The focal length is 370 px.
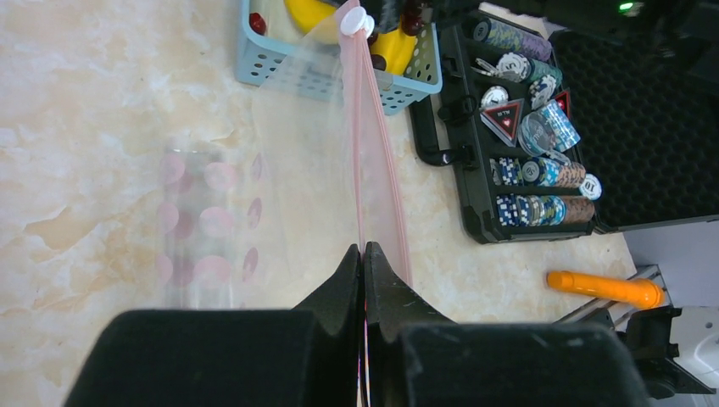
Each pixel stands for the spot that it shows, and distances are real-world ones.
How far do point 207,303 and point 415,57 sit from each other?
1.118ft

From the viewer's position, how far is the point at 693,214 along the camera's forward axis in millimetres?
508

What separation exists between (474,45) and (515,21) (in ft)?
0.759

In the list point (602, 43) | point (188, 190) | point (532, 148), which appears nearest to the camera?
point (188, 190)

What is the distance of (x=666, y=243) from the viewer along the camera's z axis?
664 millimetres

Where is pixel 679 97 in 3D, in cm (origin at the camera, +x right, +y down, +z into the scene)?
(47.0, -15.8, 54.2)

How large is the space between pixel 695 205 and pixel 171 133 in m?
0.668

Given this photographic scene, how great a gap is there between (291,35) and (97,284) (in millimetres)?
265

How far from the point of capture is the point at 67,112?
0.294 metres

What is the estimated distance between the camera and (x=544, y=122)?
0.504 meters

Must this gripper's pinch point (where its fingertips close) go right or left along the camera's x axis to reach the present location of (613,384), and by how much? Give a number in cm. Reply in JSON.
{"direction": "right", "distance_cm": 2.1}

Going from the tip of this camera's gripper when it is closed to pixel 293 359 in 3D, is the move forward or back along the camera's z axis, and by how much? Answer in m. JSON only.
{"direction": "back", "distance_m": 0.118}

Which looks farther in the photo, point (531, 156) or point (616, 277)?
point (616, 277)

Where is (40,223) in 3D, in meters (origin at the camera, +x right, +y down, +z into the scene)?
(-0.241, 0.015, 0.269)

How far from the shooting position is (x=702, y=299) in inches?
25.05

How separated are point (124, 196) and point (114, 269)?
5.9cm

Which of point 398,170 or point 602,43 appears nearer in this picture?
point 398,170

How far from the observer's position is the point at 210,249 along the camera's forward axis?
32.1 centimetres

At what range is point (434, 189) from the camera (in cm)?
46.4

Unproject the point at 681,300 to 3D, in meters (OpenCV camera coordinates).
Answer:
(0.578, 0.178, 0.663)

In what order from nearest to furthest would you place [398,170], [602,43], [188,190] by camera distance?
[188,190]
[398,170]
[602,43]

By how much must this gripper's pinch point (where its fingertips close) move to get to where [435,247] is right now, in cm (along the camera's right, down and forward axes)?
(8.4, 3.3, 29.2)

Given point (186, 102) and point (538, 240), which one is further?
point (538, 240)

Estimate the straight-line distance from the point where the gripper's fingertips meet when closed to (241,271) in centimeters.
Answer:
21.6

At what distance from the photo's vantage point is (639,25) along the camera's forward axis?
203mm

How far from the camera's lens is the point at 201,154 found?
33.8 centimetres

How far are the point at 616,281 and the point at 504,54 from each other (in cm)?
38.3
